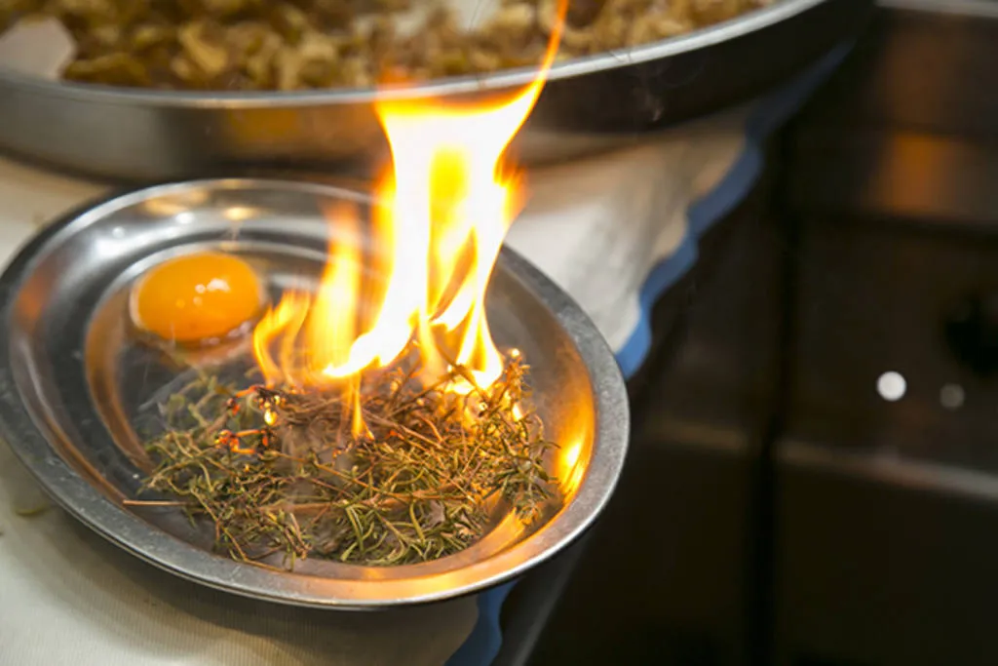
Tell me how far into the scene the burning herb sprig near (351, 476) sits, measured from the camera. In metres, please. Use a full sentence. From where the picture was taken, the burning herb sprig near (351, 476) is about 0.451 m away.
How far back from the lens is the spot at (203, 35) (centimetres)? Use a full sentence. The spot at (203, 35) appears at a camera distance of 62.6 cm.
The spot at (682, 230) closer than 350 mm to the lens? No
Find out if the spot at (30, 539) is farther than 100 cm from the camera No
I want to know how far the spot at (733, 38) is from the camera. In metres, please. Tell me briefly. The spot at (733, 38) sits 0.575 m from the camera.
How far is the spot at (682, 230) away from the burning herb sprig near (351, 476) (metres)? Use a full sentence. The 3D distance between the spot at (682, 230) and the burning herb sprig near (351, 476) comes to 0.200 m.
